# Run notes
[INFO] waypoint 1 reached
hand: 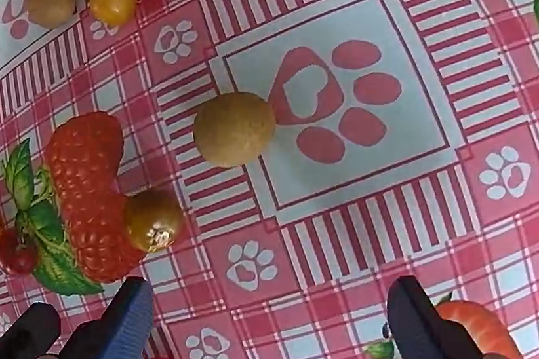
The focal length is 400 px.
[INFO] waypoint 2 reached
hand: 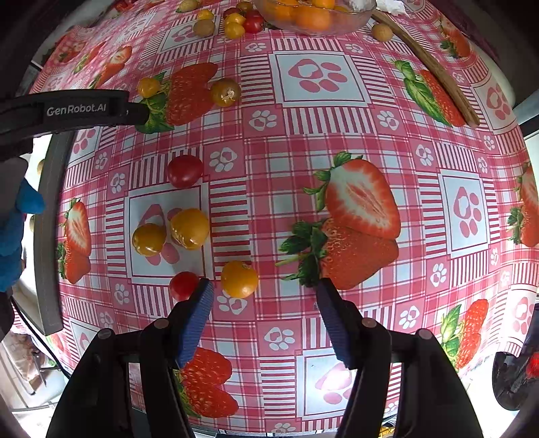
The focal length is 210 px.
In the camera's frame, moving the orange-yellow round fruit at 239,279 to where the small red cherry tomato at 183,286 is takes 0.035 meters left, 0.007 meters down and 0.003 meters forward.
